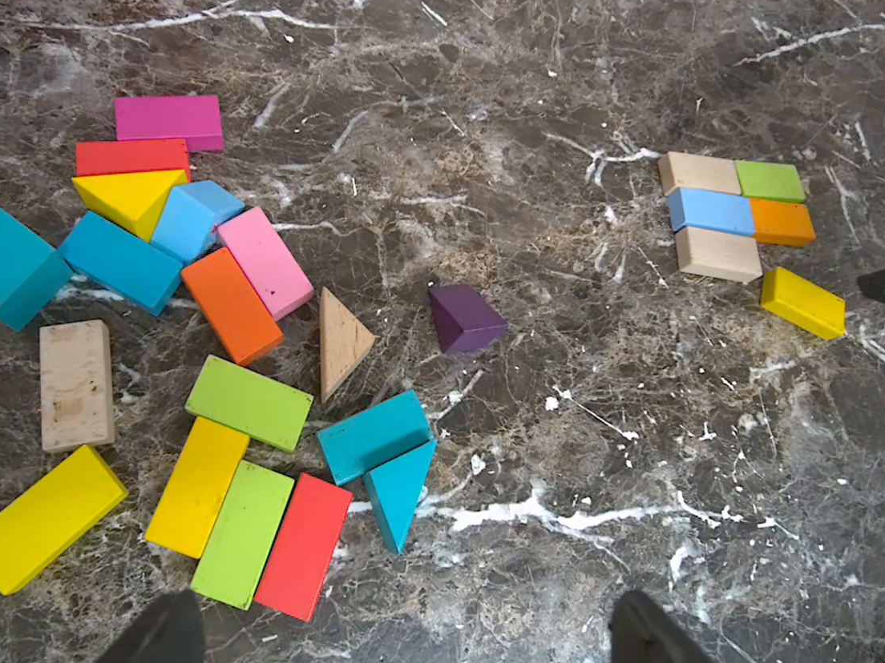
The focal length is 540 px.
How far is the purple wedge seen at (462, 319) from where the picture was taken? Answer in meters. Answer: 0.310
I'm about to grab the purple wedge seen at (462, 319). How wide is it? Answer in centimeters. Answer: 3.7
